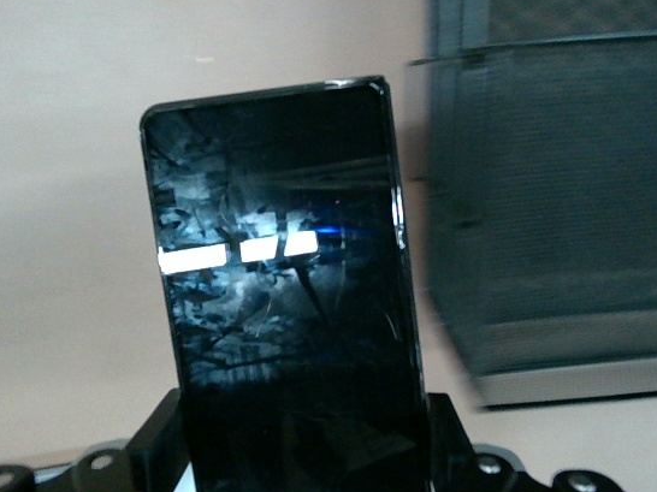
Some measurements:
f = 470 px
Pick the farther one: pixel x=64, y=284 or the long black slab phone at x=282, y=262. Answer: Pixel x=64, y=284, I'd say.
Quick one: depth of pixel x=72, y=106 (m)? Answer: It's about 0.347 m away.
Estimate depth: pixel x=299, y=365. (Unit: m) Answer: About 0.139 m from the camera.
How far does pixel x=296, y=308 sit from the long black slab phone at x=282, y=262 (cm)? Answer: The distance is about 1.4 cm.
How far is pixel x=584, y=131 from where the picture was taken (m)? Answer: 0.358 m.
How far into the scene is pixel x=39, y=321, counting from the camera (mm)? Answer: Maybe 404 mm.
